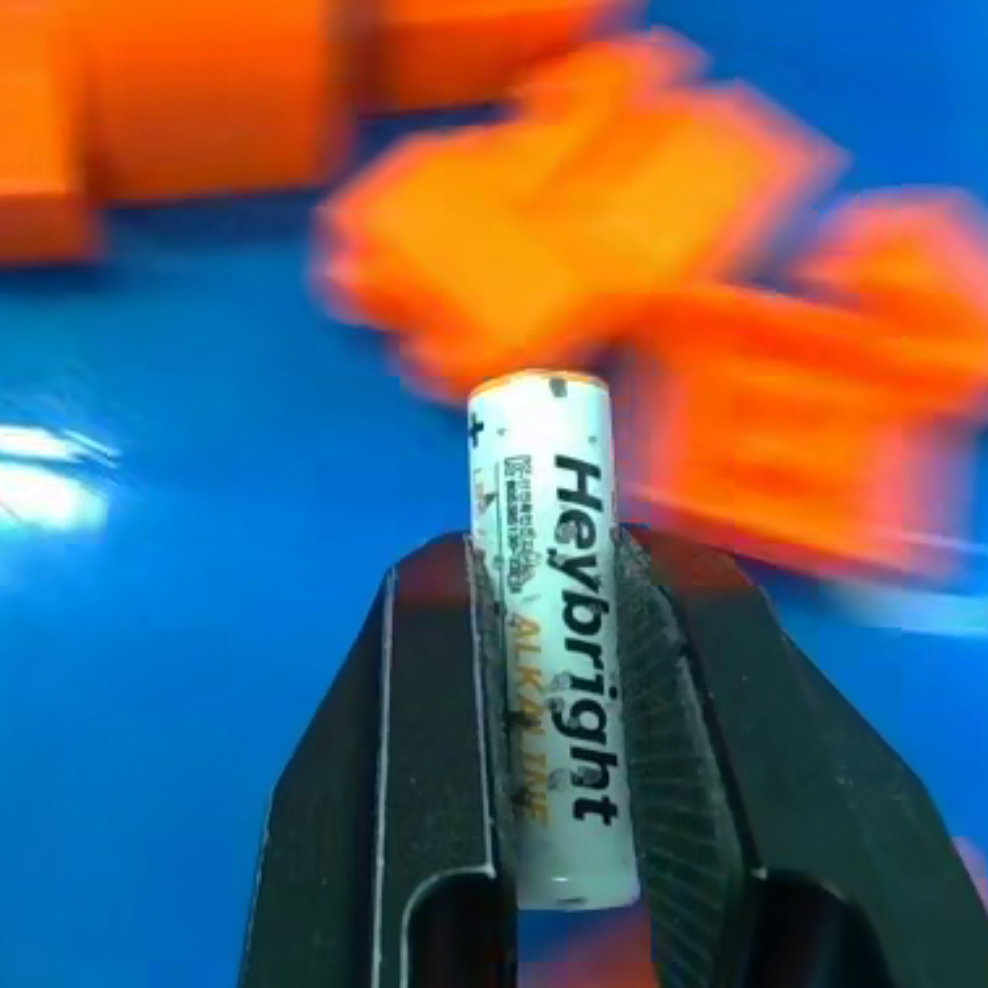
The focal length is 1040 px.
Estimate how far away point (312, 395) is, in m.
0.13
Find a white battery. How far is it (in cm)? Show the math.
Pixel: (552, 636)
Endpoints: (535, 371), (567, 911)
Apparent size = sqrt((567 - 535)^2 + (911 - 371)^2) = 541 px
True size: about 5.0 cm
Depth = focal length * true size / apparent size = 1040 * 5.0 / 541 = 9.6 cm
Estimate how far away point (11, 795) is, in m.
0.11
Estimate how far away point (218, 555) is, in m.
0.13
